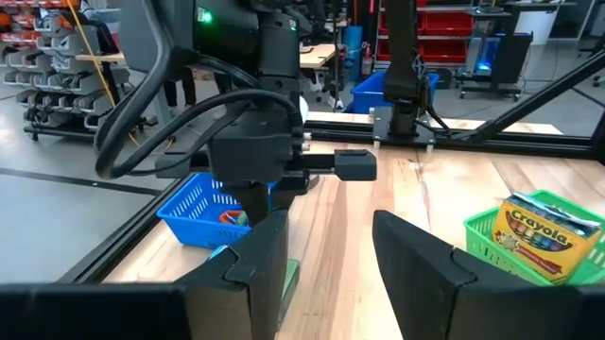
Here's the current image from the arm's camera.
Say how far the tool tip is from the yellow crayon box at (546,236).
approx. 0.284 meters
